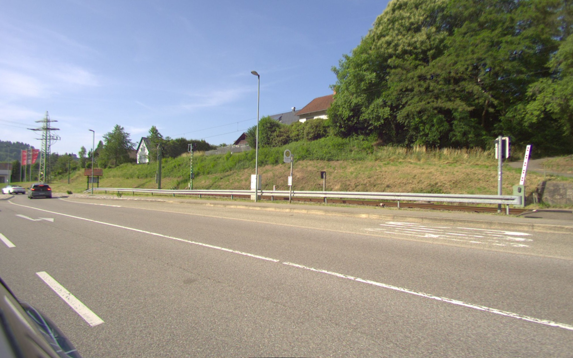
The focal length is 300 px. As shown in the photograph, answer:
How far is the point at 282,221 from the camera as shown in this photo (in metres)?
11.3

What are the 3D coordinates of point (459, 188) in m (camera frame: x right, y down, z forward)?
(11.67, 0.65, 19.61)

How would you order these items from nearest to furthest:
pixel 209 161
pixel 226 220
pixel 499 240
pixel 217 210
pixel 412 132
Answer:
pixel 499 240 → pixel 226 220 → pixel 217 210 → pixel 412 132 → pixel 209 161

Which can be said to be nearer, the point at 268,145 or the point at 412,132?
the point at 412,132

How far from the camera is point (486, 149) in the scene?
25.6 m

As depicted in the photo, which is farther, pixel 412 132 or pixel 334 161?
pixel 334 161

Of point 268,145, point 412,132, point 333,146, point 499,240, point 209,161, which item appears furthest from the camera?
point 209,161

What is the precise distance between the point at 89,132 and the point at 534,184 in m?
45.5

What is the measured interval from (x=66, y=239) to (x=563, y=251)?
38.8 ft

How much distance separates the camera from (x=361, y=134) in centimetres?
3527

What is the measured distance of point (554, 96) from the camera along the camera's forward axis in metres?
20.0

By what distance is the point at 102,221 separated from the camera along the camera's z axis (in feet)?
39.1

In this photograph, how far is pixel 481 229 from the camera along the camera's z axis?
8.99 m

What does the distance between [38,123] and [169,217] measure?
6085 cm

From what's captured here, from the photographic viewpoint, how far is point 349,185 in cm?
2533

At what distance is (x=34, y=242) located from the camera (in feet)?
25.4

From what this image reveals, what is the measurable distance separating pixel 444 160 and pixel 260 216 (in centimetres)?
1761

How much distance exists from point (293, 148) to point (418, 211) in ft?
86.2

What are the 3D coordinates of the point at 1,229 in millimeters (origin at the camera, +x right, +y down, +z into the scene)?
(-9475, 1694, 10049)

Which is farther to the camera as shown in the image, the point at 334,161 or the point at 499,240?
the point at 334,161

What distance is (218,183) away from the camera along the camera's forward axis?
40860 millimetres

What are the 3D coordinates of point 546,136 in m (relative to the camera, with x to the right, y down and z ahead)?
(24.69, -3.79, 27.75)

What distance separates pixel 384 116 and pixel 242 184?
719 inches
